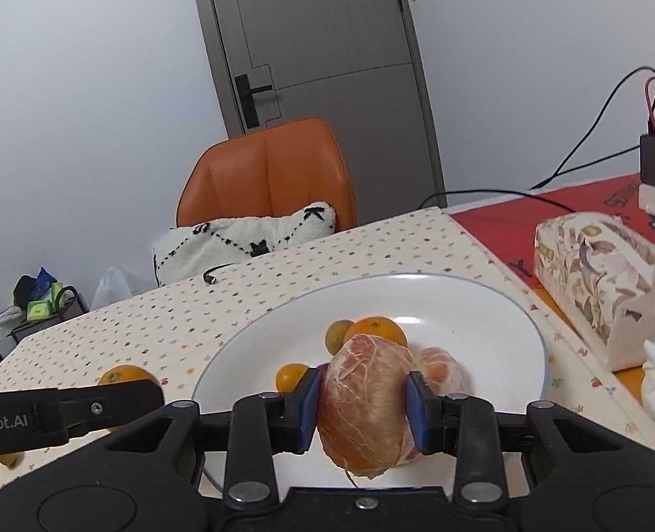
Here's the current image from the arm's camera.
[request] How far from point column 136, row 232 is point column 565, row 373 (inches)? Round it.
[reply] approx. 71 inches
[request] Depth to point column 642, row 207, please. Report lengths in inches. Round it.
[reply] approx. 15 inches
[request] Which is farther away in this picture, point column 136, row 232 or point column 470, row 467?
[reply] point column 136, row 232
